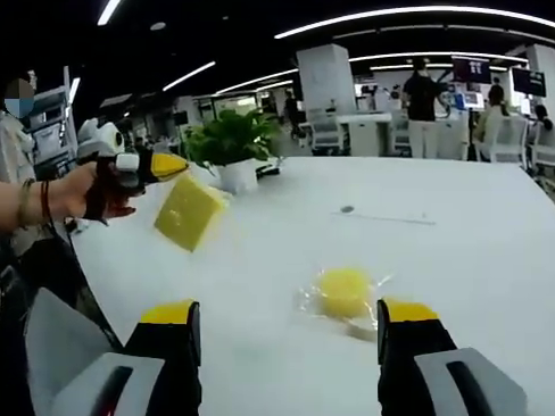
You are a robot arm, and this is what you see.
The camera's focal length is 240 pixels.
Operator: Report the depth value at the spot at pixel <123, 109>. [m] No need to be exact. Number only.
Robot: 4.89
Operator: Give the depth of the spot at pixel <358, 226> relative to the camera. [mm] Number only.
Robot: 551
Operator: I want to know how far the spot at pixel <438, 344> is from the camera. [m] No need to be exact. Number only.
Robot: 0.06
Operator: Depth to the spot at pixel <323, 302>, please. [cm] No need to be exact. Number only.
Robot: 34
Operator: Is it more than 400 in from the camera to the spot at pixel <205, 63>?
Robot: no
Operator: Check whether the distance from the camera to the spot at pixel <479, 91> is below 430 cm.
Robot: yes
